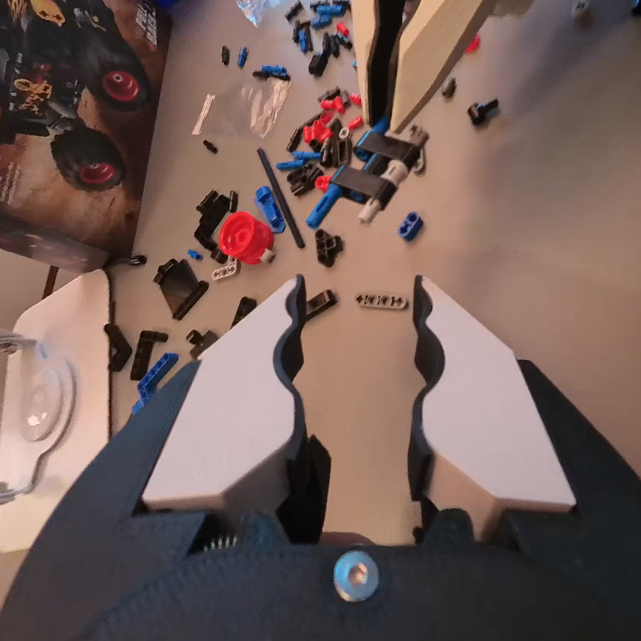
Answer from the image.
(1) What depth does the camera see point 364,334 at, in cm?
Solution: Approx. 20.6 centimeters.
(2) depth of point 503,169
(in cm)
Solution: Approx. 17.9 centimeters.
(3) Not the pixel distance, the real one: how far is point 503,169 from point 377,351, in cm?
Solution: Approx. 11.5 centimeters.
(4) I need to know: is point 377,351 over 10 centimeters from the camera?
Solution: Yes.
